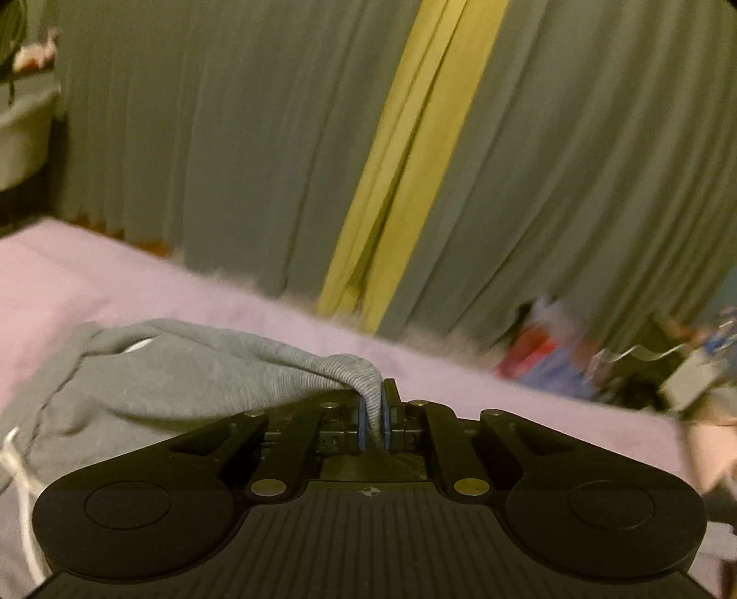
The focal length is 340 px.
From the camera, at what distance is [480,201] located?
102.6 cm

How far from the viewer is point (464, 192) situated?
964 mm

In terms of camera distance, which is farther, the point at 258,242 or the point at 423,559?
the point at 258,242

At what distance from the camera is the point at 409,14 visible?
0.695 m

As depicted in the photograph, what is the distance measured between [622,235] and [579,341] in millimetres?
455

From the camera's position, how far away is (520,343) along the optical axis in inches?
48.24

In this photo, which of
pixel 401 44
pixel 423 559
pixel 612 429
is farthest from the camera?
pixel 401 44

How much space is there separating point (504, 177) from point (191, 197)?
1.044 metres

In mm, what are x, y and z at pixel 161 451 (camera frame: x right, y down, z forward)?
(-48, 34, 64)

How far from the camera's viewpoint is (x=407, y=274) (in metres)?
1.143

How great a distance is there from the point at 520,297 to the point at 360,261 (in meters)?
0.623

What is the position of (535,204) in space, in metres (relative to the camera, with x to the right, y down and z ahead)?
(0.549, -0.329, 1.014)

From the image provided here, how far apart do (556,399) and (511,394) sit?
3.81 inches

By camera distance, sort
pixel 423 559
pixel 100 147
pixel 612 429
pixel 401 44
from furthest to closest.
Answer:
pixel 100 147, pixel 401 44, pixel 612 429, pixel 423 559

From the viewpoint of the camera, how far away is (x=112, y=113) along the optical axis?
83.6cm

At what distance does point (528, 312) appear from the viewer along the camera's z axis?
4.105ft

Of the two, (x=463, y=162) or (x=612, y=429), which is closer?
(x=612, y=429)

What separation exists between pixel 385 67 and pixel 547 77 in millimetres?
501

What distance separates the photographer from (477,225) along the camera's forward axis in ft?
3.514

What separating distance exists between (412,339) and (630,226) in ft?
3.263

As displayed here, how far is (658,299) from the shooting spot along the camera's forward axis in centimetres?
115.8

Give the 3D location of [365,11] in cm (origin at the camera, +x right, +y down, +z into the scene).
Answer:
(-1.0, -80.4, 69.4)

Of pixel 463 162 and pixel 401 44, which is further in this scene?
pixel 463 162
